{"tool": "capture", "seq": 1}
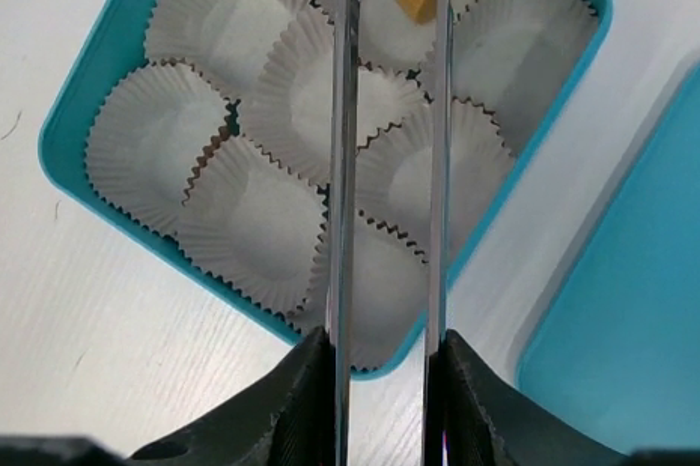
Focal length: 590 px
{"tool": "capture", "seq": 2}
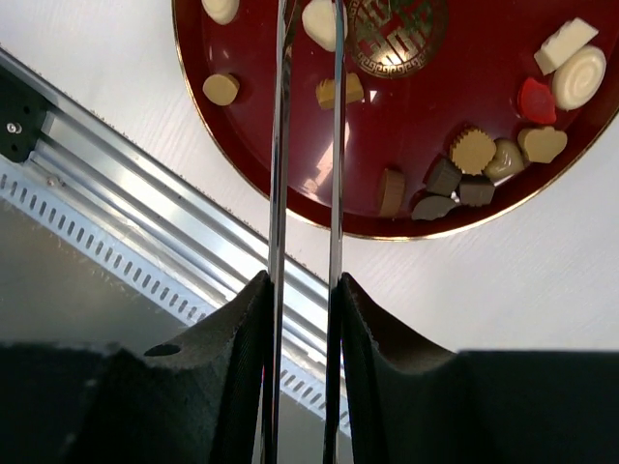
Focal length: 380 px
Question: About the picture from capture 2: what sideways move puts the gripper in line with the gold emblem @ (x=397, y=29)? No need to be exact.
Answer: Right 6 centimetres.

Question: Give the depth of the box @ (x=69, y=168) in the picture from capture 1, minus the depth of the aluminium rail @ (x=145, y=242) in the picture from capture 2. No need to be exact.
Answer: -9 centimetres.

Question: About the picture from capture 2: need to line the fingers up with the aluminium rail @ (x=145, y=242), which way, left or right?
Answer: Left.

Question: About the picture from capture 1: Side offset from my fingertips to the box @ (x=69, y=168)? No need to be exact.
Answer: Left 15 centimetres.

